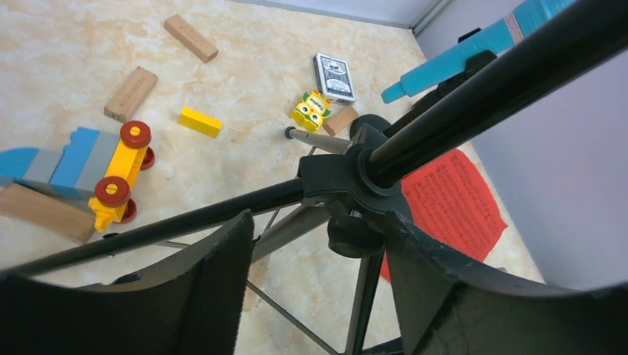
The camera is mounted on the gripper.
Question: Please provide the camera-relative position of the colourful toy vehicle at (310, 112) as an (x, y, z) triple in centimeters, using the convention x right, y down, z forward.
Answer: -1.3, -10.1, 49.9

